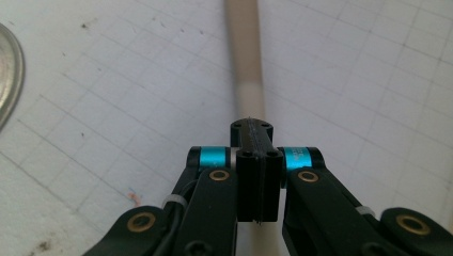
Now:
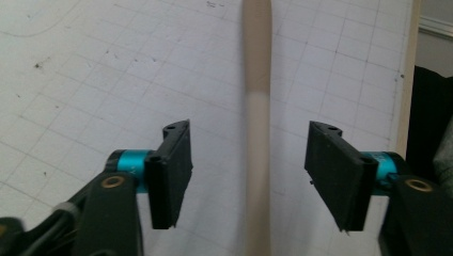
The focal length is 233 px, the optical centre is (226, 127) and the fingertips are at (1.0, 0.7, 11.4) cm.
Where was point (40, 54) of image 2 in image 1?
[87, 15]
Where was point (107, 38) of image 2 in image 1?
[155, 5]
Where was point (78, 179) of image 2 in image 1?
[114, 145]
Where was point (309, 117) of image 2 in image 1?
[364, 114]
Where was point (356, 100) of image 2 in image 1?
[421, 102]
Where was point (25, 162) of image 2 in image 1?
[64, 121]
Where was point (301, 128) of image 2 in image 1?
[355, 124]
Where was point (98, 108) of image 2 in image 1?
[140, 75]
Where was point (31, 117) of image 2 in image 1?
[74, 77]
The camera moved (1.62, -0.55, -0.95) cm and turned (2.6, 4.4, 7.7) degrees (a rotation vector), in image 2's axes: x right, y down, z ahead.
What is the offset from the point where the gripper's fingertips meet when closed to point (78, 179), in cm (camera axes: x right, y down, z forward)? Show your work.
Same point in image 1: (114, 145)
Lens distortion: small
Corrected for the turn = (114, 145) rotated by (-2.6, -4.4, -7.7) degrees = (95, 173)
Parallax in x = 95 - 78 = 17 px
Pixels from centre = 95 - 226 = -131 px
Depth = (focal length * move right - pixels from centre * move ahead) / parallax = (233 * 1.62 - (-131) * (-0.95)) / 17 = (377.46 - 124.45) / 17 = 253.01 / 17 = 14.9 cm
Right of the camera ~ -9.6 cm
Down from the camera ~ 3.4 cm
From the fingertips = (right, down, depth) - fingertips = (-9.6, 3.4, 14.9) - (1.0, 0.7, 11.4) = (-10.6, 2.7, 3.5) cm
Between the fingers? no
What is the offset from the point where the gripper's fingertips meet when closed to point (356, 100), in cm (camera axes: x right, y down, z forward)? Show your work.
Same point in image 1: (421, 102)
Lens distortion: small
Corrected for the turn = (421, 102) rotated by (-2.6, -4.4, -7.7) degrees = (387, 91)
Parallax in x = 387 - 356 = 31 px
Pixels from centre = 387 - 226 = 161 px
Depth = (focal length * move right - pixels from centre * move ahead) / parallax = (233 * 1.62 - 161 * (-0.95)) / 31 = (377.46 - (-152.95)) / 31 = 530.41 / 31 = 17.1 cm
Right of the camera = (x - centre x) * depth / focal length = (356 - 226) * 17.1 / 233 = 9.5 cm
Down from the camera = (y - centre y) * depth / focal length = (100 - 127) * 17.1 / 233 = -2.0 cm
From the fingertips = (right, down, depth) - fingertips = (9.5, -2.0, 17.1) - (1.0, 0.7, 11.4) = (8.5, -2.7, 5.7) cm
Between the fingers? no
